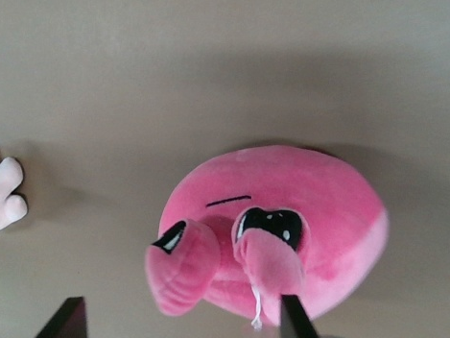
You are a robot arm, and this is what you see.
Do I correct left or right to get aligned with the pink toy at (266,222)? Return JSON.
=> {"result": "right"}
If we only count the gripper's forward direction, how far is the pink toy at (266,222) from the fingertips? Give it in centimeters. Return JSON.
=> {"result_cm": 6.0}
